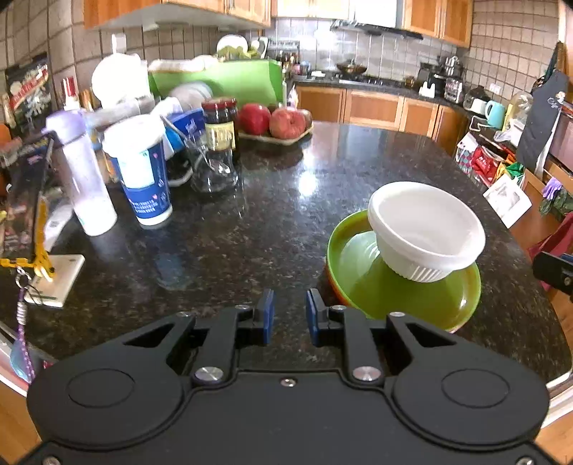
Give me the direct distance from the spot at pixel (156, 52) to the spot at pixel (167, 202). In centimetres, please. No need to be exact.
118

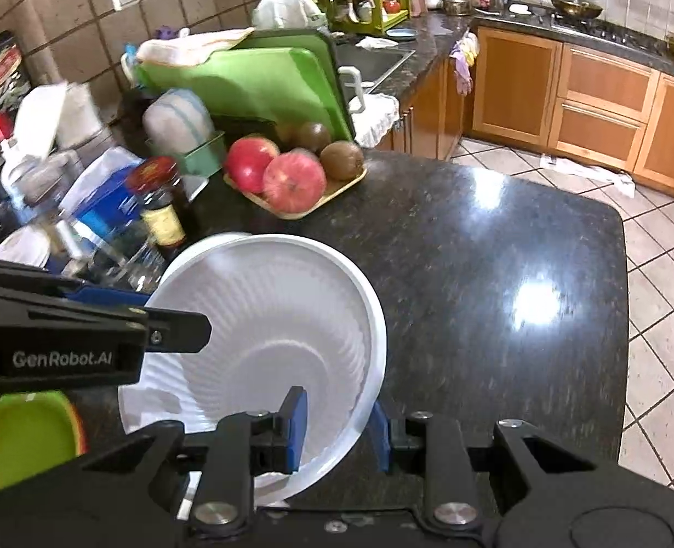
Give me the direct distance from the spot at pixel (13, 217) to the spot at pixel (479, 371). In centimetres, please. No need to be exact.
74

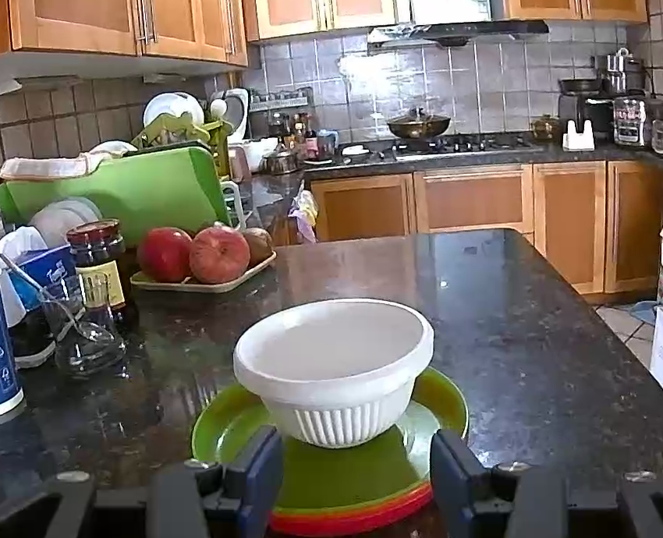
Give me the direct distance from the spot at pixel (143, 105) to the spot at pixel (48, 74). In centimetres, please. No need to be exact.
91

